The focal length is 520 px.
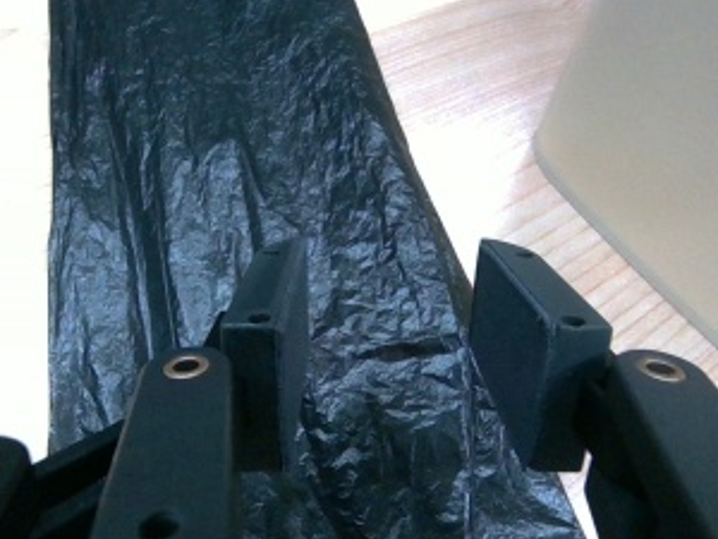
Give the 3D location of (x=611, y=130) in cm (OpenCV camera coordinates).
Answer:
(7.3, -4.1, 15.3)

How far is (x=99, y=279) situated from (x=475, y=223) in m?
0.12

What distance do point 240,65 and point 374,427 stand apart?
0.445 ft

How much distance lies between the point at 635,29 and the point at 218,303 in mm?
131

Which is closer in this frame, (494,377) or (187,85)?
(494,377)

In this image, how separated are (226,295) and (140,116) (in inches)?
2.92

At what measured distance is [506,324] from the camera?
0.09m

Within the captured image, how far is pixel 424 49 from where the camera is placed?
207mm

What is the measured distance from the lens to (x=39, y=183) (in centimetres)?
16.6

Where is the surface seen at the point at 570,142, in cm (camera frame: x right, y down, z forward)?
(6.8, -4.1, 16.9)

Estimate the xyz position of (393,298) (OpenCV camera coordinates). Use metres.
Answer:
(0.010, 0.008, 0.147)

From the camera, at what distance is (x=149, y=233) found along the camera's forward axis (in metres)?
0.16

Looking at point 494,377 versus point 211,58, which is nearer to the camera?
point 494,377

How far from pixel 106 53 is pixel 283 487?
0.533 ft

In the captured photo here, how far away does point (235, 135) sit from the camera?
173 mm

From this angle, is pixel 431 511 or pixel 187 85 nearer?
pixel 431 511

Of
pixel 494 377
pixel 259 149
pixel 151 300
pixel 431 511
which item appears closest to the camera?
pixel 494 377

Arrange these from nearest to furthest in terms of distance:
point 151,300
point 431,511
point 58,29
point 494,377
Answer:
point 494,377 < point 431,511 < point 151,300 < point 58,29

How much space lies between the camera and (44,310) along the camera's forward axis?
0.477 feet

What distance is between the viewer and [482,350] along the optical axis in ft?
0.33

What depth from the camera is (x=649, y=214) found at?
0.511ft

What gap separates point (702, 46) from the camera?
4.70 inches

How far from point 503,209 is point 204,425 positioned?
13.5 centimetres
